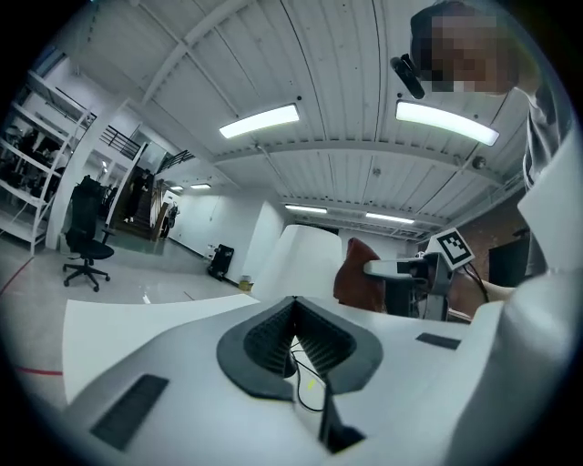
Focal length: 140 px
how far away is the shade at (296, 258) from the camera in this shot
Tell me briefly. Close to 25 centimetres.
Distance of the cloth at (356, 272) from the lens? Tell me briefly. 22 centimetres from the camera.
Please report the distance between the lens and the spot at (377, 123). Tell me briefly. 132 centimetres from the camera.
Depth to the spot at (233, 150), please. Tell me briefly. The spot at (233, 150) sits about 257 centimetres away.
In this picture, how far from the camera is the spot at (330, 159)? Tell me briefly. 227 centimetres, roughly.
What's the depth to the spot at (270, 167)? Tell me briefly. Roughly 290 centimetres.
When you look at this picture and think about how far things are from the camera, which would you say is nearer, the spot at (245, 150) or the spot at (201, 256)? Tell me briefly. The spot at (245, 150) is in front.
